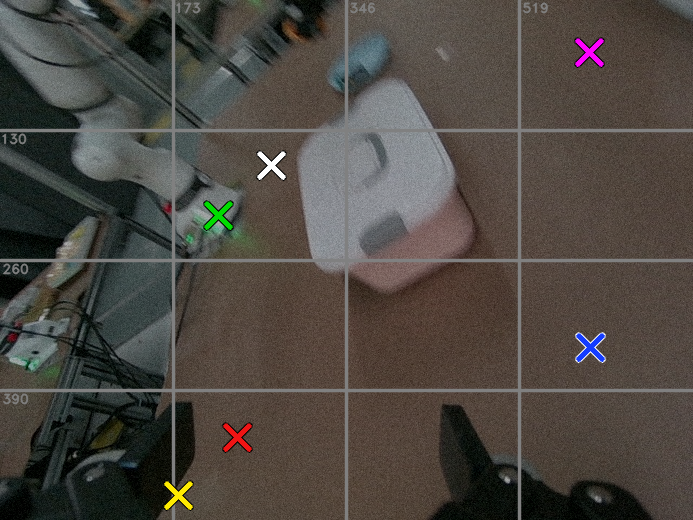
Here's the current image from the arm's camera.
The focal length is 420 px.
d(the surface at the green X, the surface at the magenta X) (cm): 88.3
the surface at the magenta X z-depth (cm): 67.8
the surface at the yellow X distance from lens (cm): 77.0
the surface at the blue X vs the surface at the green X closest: surface at the blue X
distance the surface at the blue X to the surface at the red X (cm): 59.1
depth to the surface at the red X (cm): 74.9
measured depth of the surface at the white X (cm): 115.8
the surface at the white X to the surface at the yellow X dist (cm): 80.7
